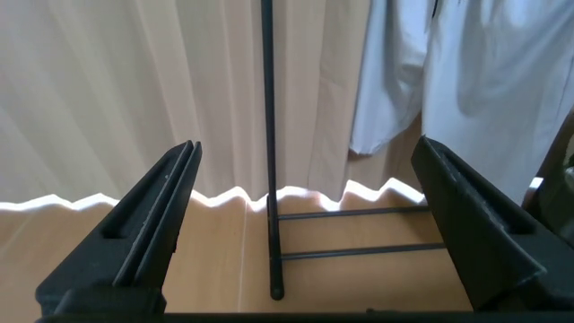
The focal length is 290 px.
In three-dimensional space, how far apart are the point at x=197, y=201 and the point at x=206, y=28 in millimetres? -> around 541 mm
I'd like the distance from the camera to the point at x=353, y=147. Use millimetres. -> around 794 mm
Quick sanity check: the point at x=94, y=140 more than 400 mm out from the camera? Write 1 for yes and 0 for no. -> 1
